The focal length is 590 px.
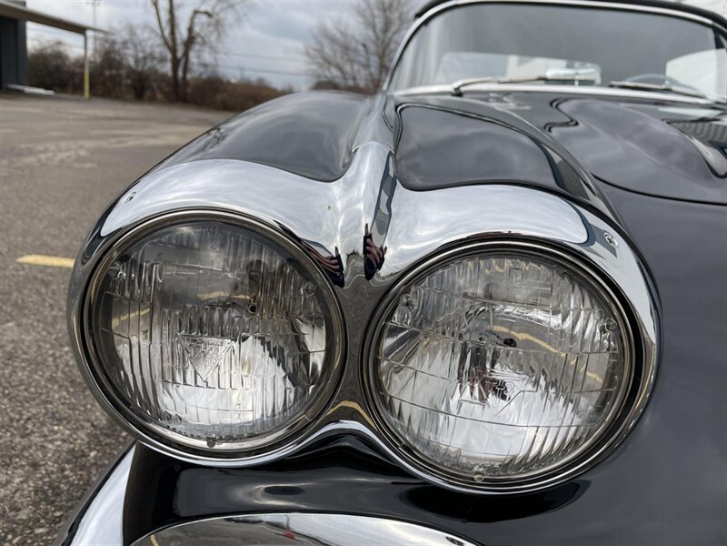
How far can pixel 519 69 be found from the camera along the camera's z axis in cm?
238

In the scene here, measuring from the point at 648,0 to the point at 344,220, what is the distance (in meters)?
2.25

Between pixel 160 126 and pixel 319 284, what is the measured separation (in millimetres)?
15151

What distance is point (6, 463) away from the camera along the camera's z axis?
167 cm

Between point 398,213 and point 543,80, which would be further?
point 543,80

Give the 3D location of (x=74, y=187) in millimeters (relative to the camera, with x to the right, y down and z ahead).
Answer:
(-2851, -846, 5828)

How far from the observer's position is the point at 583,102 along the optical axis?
164 centimetres

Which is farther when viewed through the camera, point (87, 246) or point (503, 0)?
point (503, 0)

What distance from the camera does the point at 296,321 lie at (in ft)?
2.74

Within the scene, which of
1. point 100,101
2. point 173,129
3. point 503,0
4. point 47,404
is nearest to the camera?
point 47,404

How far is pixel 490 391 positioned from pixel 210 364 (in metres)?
0.40

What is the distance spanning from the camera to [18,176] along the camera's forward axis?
5.93m

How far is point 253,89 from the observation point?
1194 inches

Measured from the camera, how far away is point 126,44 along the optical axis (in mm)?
28484

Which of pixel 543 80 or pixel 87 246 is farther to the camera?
pixel 543 80

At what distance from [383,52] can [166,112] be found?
333 inches

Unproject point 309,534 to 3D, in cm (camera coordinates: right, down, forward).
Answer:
(-8, 37, 83)

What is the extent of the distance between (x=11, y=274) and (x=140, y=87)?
28.8 metres

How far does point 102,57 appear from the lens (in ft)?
93.1

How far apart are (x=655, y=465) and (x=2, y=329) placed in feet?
8.30

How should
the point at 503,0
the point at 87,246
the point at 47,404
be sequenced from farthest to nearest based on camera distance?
the point at 503,0 → the point at 47,404 → the point at 87,246

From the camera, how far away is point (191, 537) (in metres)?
0.85

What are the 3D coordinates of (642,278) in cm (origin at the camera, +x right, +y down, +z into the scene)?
(37, 1, 78)
